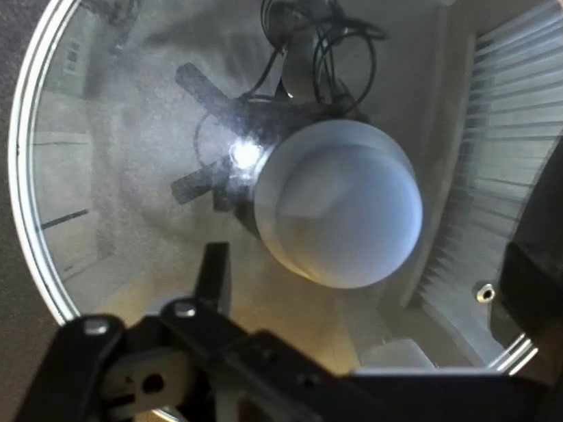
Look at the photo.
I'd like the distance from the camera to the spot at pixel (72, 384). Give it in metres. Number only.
0.089
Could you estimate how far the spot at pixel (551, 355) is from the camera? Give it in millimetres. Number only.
134
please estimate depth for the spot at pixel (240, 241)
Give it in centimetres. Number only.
23.8
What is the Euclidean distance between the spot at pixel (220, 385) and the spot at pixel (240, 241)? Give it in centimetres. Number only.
14.5
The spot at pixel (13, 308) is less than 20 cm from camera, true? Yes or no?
No
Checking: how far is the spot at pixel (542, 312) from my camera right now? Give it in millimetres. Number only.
138
